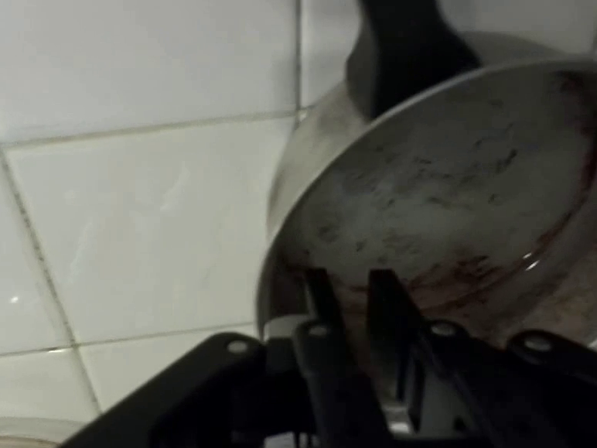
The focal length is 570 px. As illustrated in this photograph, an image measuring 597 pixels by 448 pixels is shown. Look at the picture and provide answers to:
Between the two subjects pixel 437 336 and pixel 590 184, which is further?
pixel 590 184

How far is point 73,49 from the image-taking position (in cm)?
18.4

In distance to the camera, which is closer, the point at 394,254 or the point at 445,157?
the point at 445,157

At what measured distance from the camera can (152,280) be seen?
10.00 inches

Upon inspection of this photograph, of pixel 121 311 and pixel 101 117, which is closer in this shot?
pixel 101 117

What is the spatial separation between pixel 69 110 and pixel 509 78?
0.516 ft

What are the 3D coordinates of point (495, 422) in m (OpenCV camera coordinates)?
(0.031, 0.031, 0.092)

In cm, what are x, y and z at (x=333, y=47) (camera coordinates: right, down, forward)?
(1.2, -6.2, 20.2)

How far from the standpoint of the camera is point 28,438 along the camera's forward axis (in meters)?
0.29

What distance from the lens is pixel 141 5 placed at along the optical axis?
18.0 cm

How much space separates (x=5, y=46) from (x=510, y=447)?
181 mm

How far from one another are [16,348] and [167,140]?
0.14 m

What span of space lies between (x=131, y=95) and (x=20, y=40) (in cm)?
3.9

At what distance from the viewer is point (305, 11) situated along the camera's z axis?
0.632 feet

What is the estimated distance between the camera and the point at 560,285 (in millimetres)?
263

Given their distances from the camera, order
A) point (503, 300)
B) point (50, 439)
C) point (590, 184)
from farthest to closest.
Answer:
point (50, 439) → point (503, 300) → point (590, 184)

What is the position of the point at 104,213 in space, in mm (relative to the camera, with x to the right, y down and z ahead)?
(-79, -4, 226)

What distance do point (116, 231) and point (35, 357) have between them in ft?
0.30

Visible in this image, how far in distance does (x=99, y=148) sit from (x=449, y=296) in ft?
0.58

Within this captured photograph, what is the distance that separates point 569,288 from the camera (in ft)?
0.85

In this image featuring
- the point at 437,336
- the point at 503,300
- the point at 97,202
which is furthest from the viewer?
the point at 503,300

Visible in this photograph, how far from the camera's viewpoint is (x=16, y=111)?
7.59 inches

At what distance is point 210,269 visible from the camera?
10.11 inches
